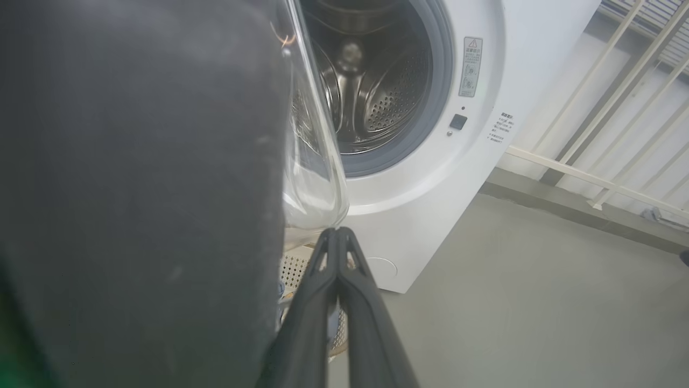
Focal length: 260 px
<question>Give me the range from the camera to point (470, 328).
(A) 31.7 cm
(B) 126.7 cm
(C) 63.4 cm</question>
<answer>C</answer>
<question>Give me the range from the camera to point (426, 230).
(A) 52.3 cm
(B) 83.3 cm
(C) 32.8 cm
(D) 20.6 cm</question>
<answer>A</answer>
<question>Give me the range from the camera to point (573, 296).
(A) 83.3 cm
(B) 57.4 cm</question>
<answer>A</answer>
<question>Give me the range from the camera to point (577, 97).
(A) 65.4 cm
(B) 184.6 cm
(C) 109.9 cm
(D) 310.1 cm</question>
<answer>C</answer>
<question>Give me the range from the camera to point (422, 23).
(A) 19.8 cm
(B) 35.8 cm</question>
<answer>B</answer>
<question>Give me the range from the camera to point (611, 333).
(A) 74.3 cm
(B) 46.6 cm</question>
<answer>A</answer>
